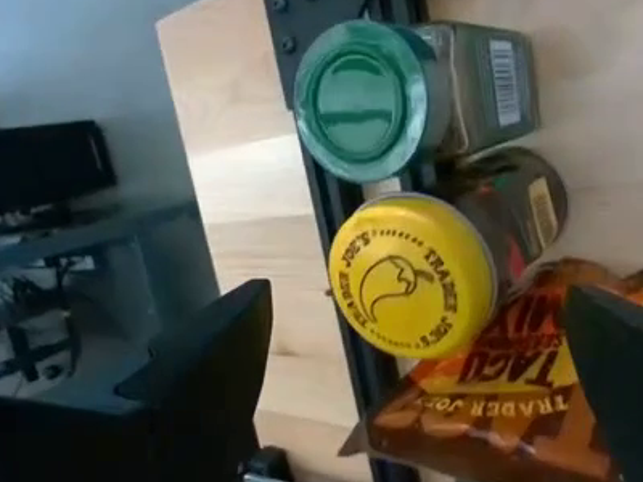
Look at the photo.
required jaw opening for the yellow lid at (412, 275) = 5 cm
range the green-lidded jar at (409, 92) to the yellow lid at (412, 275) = 5 cm
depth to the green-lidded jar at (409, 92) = 14 cm
